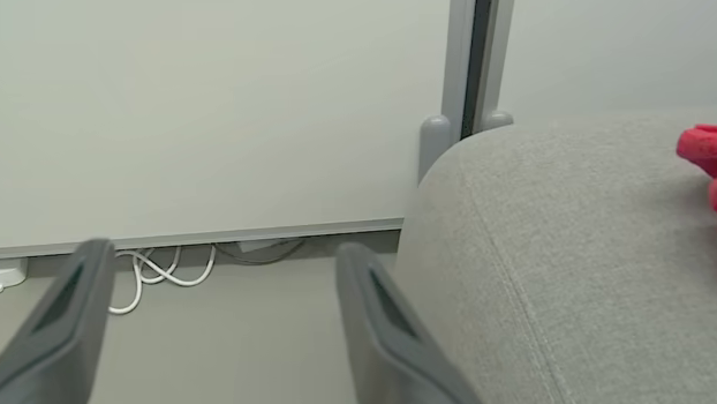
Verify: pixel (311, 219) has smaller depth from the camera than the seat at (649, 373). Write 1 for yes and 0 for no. 0
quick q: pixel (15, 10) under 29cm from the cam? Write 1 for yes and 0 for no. 0
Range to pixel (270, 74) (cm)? That's 73.2cm.
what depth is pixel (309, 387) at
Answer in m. That's 0.700m.
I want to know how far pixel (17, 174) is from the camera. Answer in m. Somewhere near 0.745m.
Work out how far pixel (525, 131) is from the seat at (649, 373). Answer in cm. approx 27.1cm
